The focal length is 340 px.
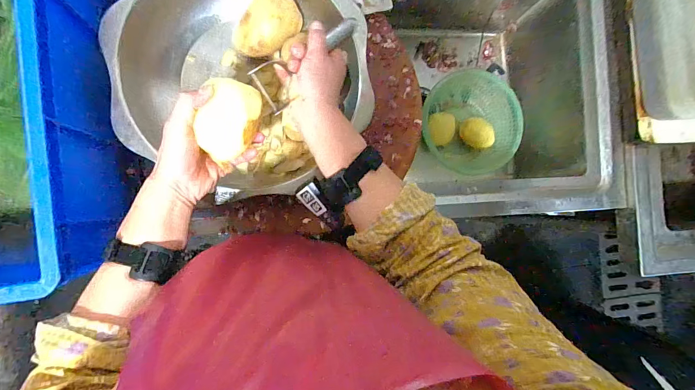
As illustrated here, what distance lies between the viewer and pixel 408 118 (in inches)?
23.27

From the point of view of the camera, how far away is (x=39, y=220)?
1.109 feet

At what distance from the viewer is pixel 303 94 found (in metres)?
0.386

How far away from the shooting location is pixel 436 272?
0.334 meters

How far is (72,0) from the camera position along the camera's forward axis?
433 mm

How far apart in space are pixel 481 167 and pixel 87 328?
0.865 metres

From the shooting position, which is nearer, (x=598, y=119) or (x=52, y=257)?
(x=52, y=257)

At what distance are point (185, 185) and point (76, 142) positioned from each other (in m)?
0.143

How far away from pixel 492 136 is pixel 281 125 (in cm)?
57.0

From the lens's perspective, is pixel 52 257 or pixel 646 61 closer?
pixel 52 257

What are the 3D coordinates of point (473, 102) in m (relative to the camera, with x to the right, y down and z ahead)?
(0.342, -0.251, 0.936)

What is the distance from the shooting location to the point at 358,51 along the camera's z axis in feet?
1.655

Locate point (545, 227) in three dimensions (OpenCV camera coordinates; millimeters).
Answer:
(501, 83, 869)

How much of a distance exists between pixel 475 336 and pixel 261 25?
1.576 ft

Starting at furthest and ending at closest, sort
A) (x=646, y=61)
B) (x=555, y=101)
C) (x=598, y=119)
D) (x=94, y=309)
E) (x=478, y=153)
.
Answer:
(x=478, y=153) → (x=555, y=101) → (x=598, y=119) → (x=646, y=61) → (x=94, y=309)

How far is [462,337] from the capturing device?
265 millimetres

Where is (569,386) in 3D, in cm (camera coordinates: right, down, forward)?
(13.2, 11.4, 20.4)

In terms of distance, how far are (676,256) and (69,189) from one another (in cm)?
100.8

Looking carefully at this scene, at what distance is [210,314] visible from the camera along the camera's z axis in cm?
26.4

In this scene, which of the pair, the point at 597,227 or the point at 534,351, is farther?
the point at 597,227

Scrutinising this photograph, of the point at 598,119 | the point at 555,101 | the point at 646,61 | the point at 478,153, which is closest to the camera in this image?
the point at 646,61

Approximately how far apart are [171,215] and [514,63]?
0.901 meters

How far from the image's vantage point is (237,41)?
0.515m
